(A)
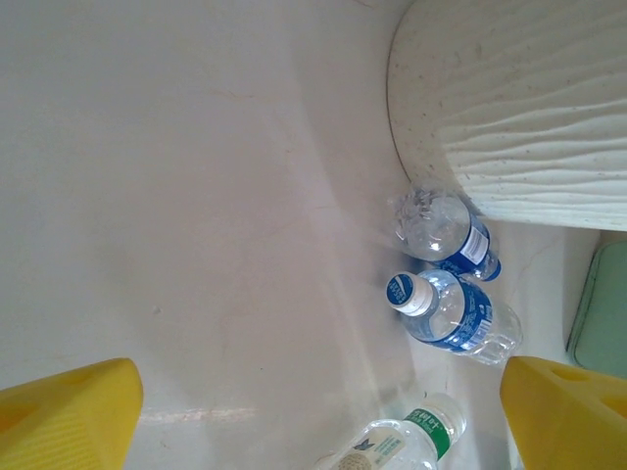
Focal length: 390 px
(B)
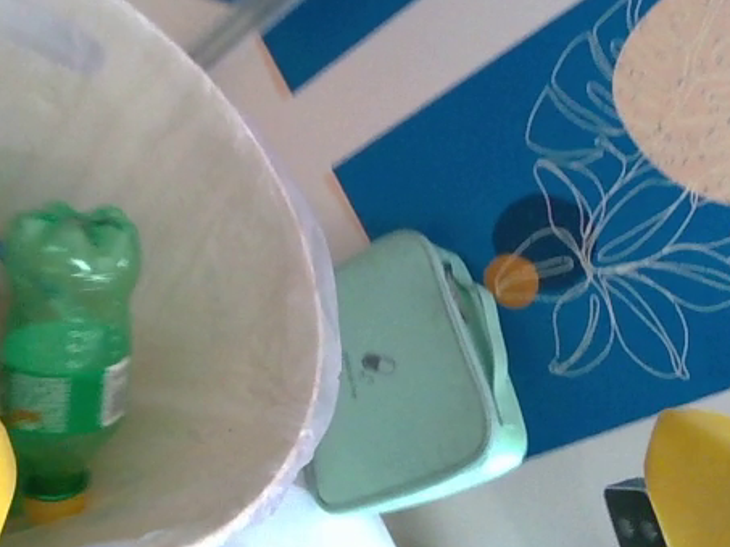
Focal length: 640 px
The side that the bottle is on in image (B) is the left.
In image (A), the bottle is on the right.
